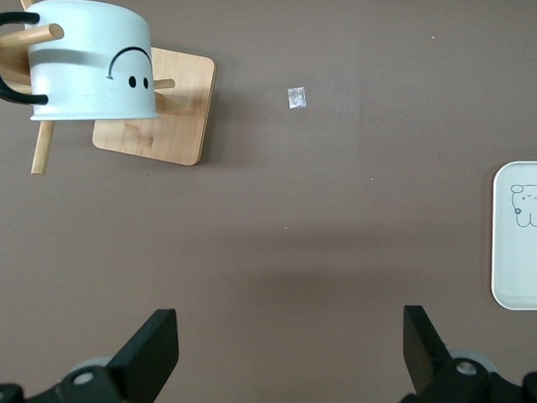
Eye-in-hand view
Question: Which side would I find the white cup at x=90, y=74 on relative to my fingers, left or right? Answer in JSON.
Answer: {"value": "left"}

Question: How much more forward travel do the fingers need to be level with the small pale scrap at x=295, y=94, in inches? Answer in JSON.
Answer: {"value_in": 16.3}

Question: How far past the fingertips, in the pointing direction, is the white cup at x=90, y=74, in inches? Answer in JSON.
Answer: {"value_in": 4.9}

